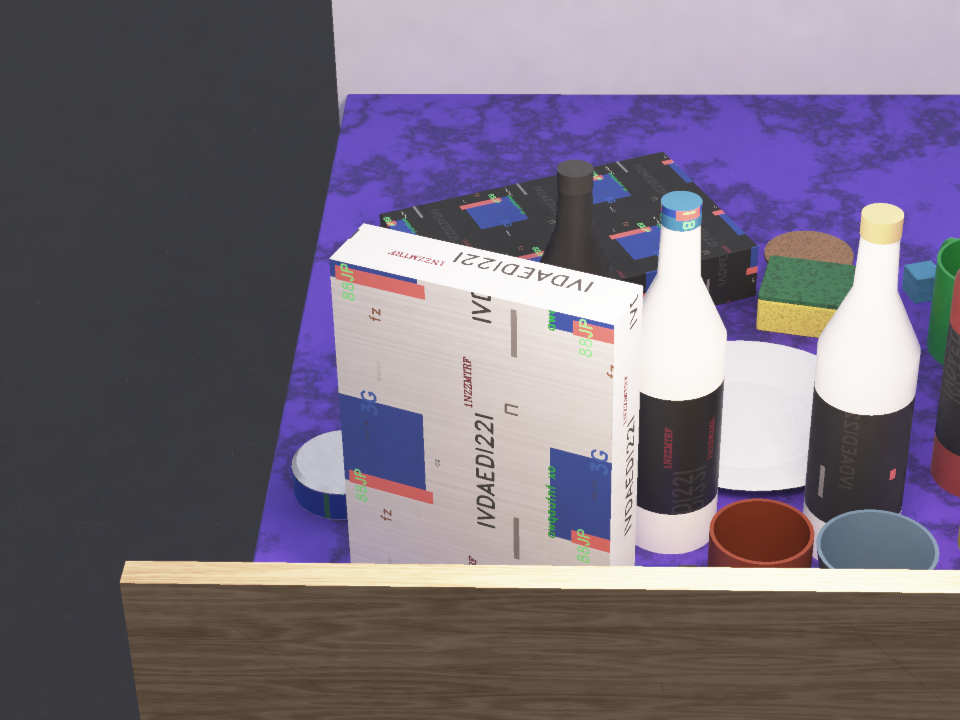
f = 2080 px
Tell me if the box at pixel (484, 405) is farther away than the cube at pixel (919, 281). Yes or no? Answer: no
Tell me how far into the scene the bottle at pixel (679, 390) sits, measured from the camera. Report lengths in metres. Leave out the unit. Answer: 1.56
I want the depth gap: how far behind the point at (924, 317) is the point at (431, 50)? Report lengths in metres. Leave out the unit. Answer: 0.36
